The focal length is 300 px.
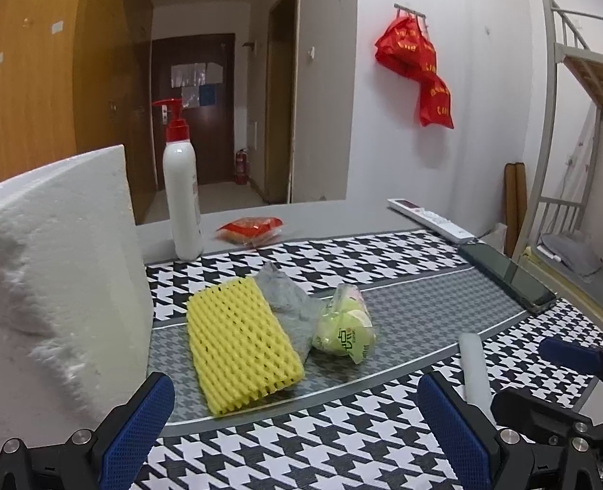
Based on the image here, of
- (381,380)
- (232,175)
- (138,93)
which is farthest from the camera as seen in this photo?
(232,175)

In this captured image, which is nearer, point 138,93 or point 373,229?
point 373,229

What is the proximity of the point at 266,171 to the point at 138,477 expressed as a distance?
2.895 meters

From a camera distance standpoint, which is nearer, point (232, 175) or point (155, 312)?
point (155, 312)

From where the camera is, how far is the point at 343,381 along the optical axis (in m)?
0.197

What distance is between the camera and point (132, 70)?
6.471ft

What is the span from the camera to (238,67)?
3195 mm

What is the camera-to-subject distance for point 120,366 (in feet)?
0.458

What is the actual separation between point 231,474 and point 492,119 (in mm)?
2179

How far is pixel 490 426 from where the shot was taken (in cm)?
6.1

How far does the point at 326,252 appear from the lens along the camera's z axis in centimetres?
38.1

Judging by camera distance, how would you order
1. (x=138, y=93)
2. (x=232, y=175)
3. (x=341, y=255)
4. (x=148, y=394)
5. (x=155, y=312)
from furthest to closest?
(x=232, y=175)
(x=138, y=93)
(x=341, y=255)
(x=155, y=312)
(x=148, y=394)

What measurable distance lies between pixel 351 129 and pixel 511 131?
1378 millimetres

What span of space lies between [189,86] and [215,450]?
3880 millimetres

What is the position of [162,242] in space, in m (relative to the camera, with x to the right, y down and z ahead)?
(-0.203, -0.008, 0.399)

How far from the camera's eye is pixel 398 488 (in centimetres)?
11.9

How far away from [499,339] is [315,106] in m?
1.676

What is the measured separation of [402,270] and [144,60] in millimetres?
3505

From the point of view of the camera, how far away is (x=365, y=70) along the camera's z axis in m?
1.188

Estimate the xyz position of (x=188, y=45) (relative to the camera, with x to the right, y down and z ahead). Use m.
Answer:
(-1.351, -2.543, 2.850)

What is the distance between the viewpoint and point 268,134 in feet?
8.724

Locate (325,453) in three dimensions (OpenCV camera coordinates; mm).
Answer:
(15, 123, 143)

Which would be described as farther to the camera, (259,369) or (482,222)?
(482,222)
